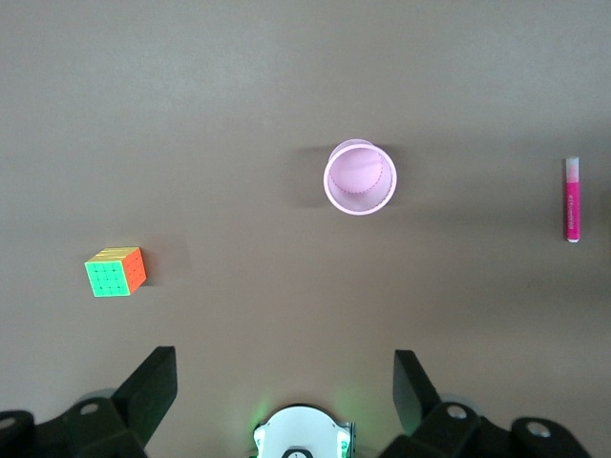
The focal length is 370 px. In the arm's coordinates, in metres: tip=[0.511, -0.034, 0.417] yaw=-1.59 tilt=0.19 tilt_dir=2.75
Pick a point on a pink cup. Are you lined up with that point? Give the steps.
Pink cup: at (359, 172)
Spot straight below the gripper: (320, 200)
Error right in the image ~ 0.057 m
Error up in the image ~ 0.044 m
Image right, in the arm's axes = (cos(yaw), sin(yaw)) = (cos(-1.59), sin(-1.59)) = (-0.019, -1.000)
Image up, in the arm's axes = (-sin(yaw), cos(yaw)) = (1.000, -0.019)
Move = error right * image right + error up * image up = 0.057 * (-0.019, -1.000) + 0.044 * (1.000, -0.019) = (0.043, -0.058) m
Goal = tip + move = (0.511, -0.034) + (0.043, -0.058) = (0.554, -0.092) m
Length of the move = sqrt(0.043**2 + (-0.058)**2) = 0.072 m
Lined up (within 0.02 m)? 0.072 >= 0.02, so no
